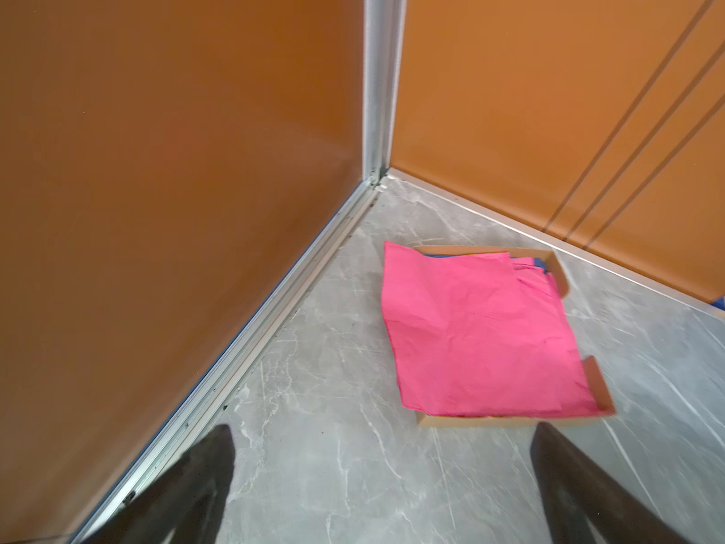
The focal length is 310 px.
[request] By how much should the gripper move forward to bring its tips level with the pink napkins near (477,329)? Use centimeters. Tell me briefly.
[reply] Around 24.3 cm to go.
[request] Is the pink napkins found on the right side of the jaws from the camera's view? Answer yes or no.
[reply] yes
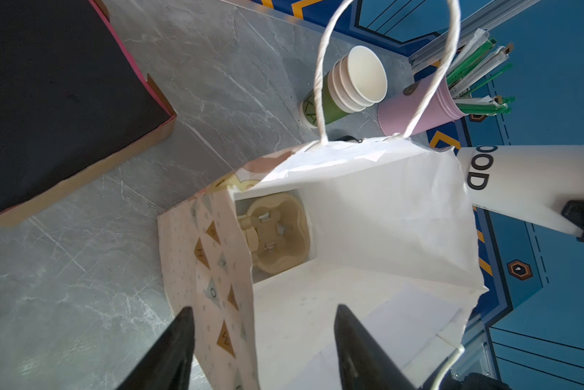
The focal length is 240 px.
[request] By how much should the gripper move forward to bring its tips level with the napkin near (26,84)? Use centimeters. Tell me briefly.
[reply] Around 20.5 cm to go.
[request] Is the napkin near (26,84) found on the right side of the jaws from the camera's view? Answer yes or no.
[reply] no
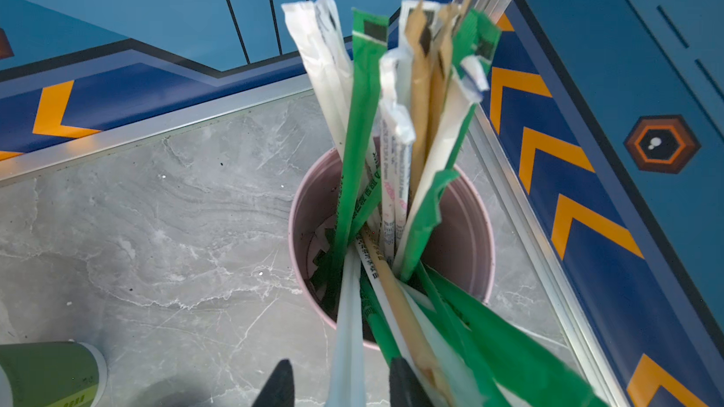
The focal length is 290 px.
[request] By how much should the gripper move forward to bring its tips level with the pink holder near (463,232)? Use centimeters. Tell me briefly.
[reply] Around 8.5 cm to go.
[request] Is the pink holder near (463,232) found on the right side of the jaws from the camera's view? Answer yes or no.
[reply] yes
